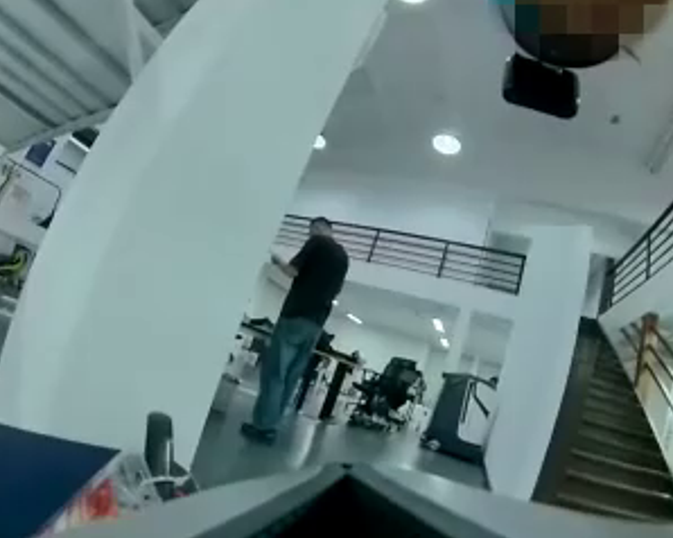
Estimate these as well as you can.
At what distance from the camera does the person at pixel 296,324 appear? Round it. Write numbers in words. -> two hundred twenty-one centimetres
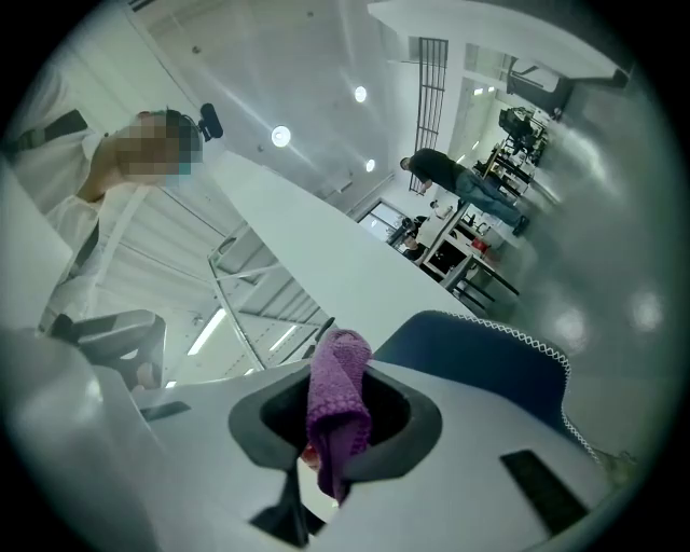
At what distance from the camera does the purple cloth at pixel 340,413 appear? Round it. Write numbers in words. -> six centimetres
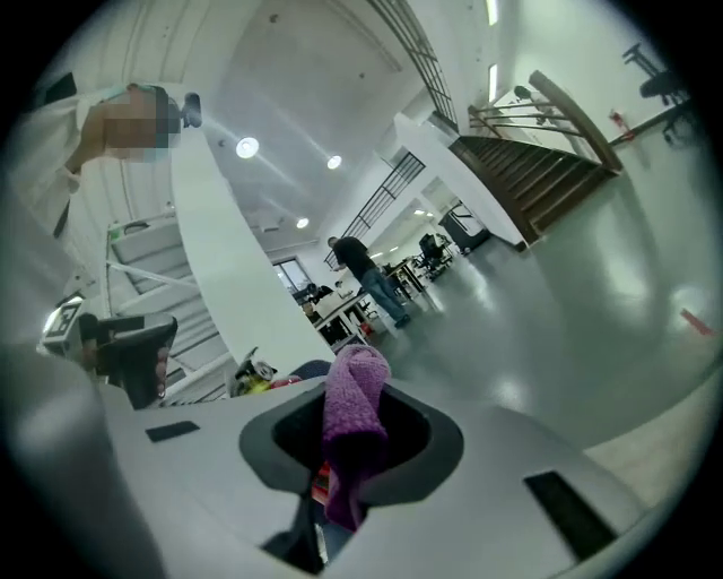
At what distance from the camera does the purple cloth at pixel 353,418 appear? Round it. Write numbers in words. -> six centimetres
